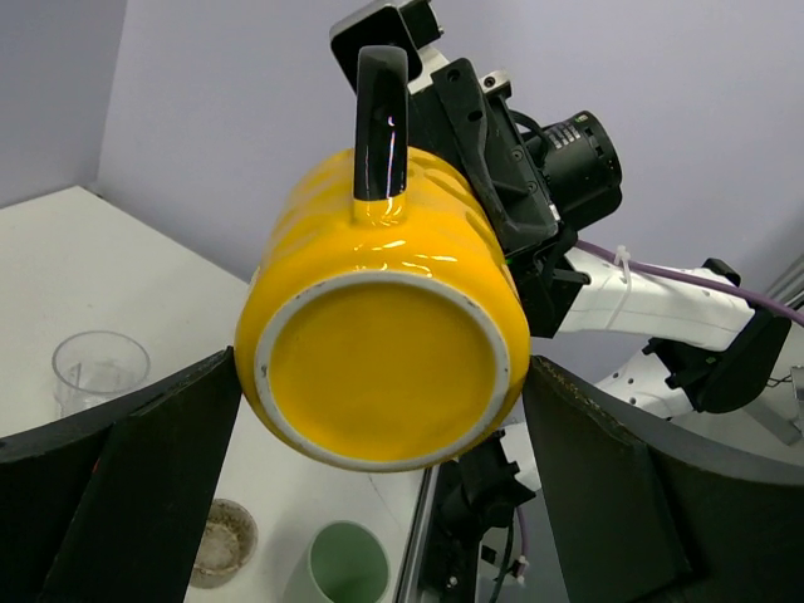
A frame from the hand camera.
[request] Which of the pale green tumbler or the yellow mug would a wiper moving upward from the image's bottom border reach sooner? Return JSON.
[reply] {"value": "the pale green tumbler"}
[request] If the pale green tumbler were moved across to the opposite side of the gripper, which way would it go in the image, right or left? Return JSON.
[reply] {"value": "right"}
